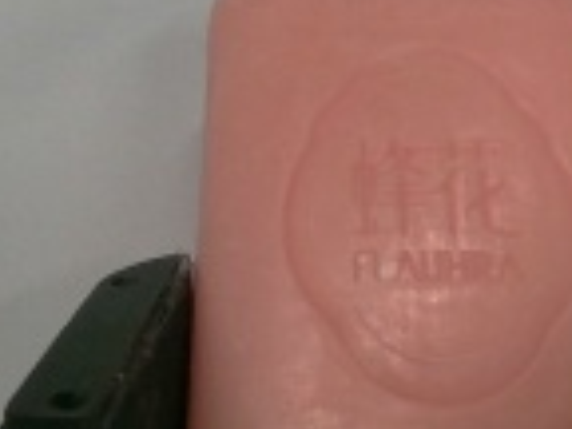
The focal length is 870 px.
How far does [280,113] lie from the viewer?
0.289 feet

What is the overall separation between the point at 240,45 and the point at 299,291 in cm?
2.8

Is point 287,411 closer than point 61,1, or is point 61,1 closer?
point 287,411

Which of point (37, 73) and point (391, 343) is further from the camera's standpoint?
point (37, 73)

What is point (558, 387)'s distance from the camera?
78mm

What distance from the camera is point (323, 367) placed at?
7.9 cm

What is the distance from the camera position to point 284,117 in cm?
8.8

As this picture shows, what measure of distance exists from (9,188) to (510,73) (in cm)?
7.4

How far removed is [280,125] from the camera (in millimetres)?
87

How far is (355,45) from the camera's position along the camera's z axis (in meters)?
0.091

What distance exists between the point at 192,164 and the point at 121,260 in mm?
18

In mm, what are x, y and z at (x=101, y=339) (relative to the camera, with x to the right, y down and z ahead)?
(-16, 11, 77)

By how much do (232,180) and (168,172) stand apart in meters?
0.044

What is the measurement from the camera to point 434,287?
0.265ft

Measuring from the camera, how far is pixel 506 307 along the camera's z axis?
80 millimetres

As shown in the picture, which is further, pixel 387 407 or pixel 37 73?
pixel 37 73

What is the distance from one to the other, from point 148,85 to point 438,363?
75 millimetres

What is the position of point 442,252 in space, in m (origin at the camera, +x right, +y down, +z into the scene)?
(0.015, 0.004, 0.082)

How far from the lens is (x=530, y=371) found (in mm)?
78

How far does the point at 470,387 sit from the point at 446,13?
0.040 meters

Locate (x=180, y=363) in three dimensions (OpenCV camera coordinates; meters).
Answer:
(-0.010, 0.015, 0.085)
